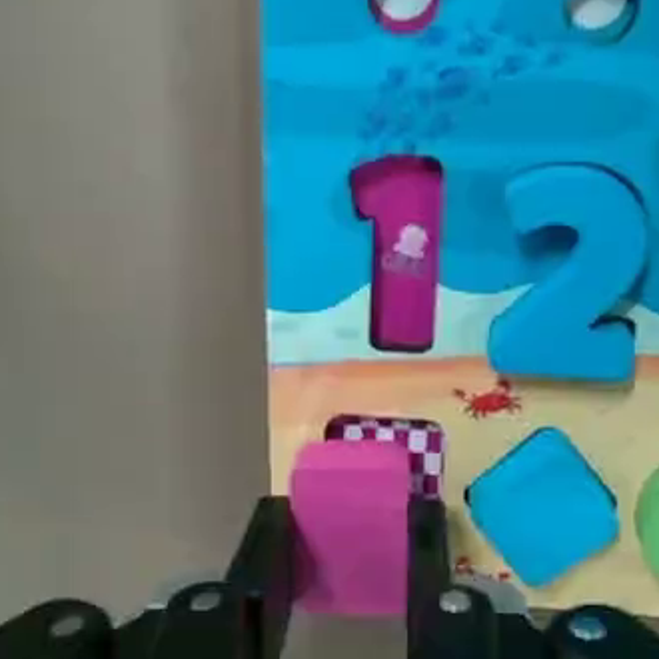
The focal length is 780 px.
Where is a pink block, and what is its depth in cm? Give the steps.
Pixel: (348, 488)
Edges: (349, 442), (349, 614)
Size in the image = 614 - 442 = 172 px
Physical size ≈ 3.3 cm
Distance = focal length · physical size / size in the image = 780 · 3.3 / 172 = 15.0 cm
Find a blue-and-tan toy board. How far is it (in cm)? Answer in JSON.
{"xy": [646, 88], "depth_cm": 12.7}
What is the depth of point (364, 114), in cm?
13.2
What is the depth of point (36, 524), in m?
0.176
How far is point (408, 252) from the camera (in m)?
0.140
